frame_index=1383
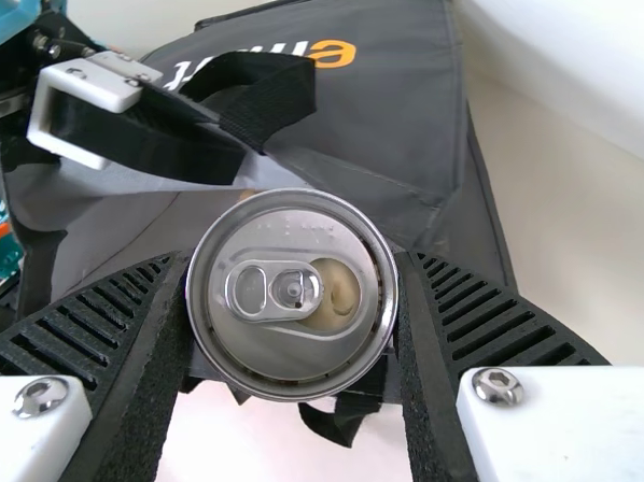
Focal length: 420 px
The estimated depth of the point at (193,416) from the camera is 17 inches.
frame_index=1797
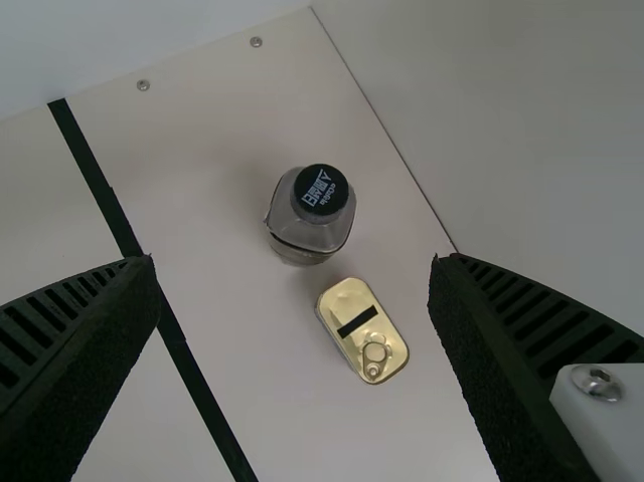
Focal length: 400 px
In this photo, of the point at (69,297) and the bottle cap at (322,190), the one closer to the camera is the point at (69,297).
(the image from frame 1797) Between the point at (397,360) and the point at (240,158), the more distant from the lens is the point at (240,158).
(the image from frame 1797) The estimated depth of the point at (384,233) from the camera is 17 inches.
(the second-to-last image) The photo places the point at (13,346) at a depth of 3 inches.
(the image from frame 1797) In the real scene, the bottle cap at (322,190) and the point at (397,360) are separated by 8 inches, point to point.
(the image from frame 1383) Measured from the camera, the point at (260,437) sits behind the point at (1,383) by 13 inches.
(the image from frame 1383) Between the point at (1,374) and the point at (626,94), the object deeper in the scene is the point at (626,94).
